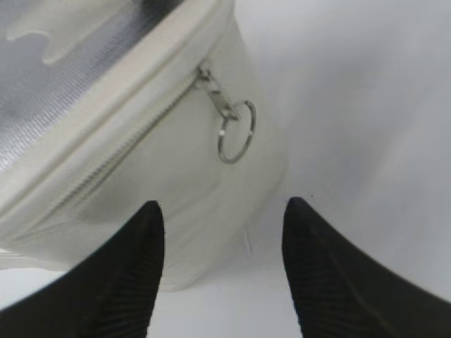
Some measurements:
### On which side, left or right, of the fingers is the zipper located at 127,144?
left

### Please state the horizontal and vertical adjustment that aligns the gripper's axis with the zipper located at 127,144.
left by 3 centimetres and up by 3 centimetres

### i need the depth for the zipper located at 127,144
12 centimetres

